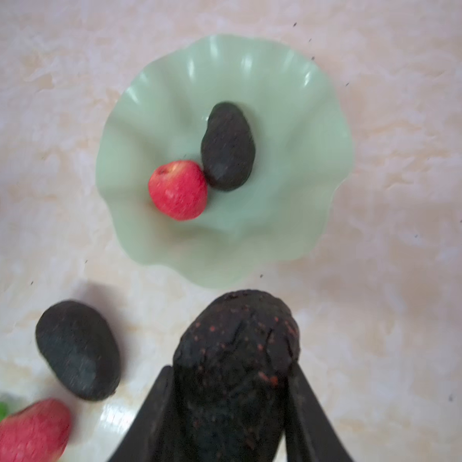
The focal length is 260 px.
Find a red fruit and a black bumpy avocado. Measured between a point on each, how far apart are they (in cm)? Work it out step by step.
Red fruit: at (179, 189), depth ~ 23.3 cm
Black bumpy avocado: at (227, 145), depth ~ 23.6 cm
Offset across the image ~ 5.8 cm
Depth offset = 23.6 - 23.3 = 0.3 cm
Straight-line distance = sqrt(offset across the image**2 + depth offset**2) = sqrt(5.8**2 + 0.3**2) = 5.8 cm
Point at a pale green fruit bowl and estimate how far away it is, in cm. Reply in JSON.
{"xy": [261, 223], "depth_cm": 25.8}
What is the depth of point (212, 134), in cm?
24.0
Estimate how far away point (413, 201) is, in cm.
25.2
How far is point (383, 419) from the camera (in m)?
0.213
